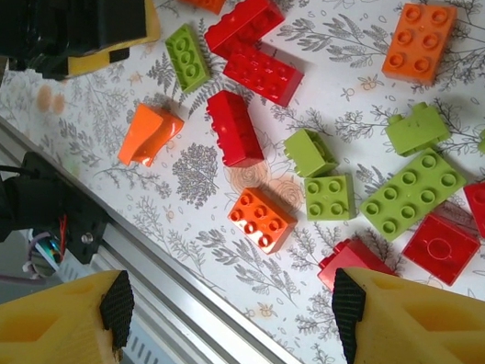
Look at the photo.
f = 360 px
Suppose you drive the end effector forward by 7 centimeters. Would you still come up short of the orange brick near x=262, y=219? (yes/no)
Yes
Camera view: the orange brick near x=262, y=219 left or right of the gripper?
Right
